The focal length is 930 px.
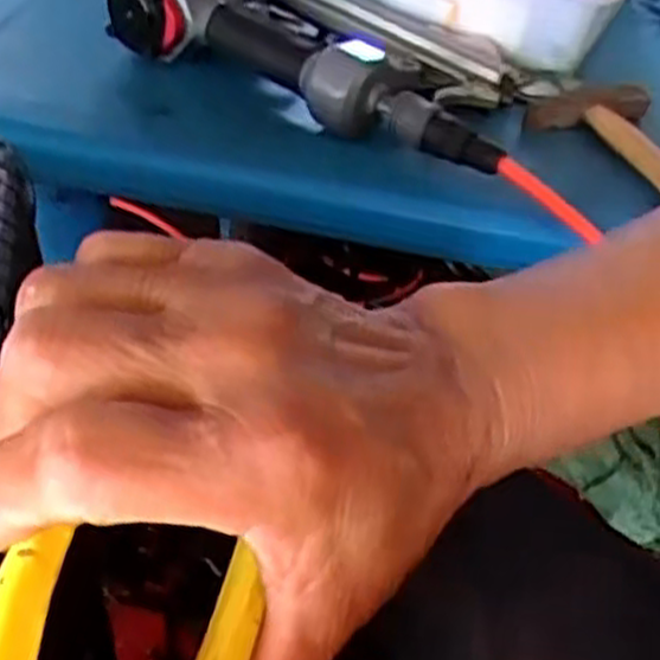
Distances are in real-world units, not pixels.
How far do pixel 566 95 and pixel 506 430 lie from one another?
0.463m

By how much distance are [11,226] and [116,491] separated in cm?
14.8

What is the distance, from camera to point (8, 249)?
0.921 feet

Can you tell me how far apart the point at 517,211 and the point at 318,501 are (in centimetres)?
39.5

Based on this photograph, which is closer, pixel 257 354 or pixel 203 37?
pixel 257 354

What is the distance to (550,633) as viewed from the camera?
40.6 centimetres

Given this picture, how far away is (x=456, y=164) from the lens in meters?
0.564

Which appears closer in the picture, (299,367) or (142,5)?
(299,367)

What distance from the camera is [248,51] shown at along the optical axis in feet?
2.047

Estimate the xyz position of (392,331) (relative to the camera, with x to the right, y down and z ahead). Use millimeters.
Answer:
(16, 0, 232)

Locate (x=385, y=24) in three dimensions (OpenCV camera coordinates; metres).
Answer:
(0.041, -0.223, 0.700)

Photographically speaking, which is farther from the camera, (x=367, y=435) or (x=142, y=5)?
(x=142, y=5)

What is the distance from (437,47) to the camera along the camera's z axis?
65.7 cm

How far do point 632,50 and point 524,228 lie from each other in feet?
0.885

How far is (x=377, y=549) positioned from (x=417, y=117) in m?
0.412

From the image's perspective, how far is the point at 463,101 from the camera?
24.64 inches

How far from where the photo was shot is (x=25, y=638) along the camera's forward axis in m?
0.169

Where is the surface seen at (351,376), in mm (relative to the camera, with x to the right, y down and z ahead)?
(5, 10, 201)

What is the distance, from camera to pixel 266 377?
0.601ft

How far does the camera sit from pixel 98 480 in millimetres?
166

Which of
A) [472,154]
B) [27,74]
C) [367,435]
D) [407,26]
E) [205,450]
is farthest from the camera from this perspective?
[407,26]

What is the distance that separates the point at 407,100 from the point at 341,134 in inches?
2.03

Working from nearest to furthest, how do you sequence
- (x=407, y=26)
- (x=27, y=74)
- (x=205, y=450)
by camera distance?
(x=205, y=450), (x=27, y=74), (x=407, y=26)
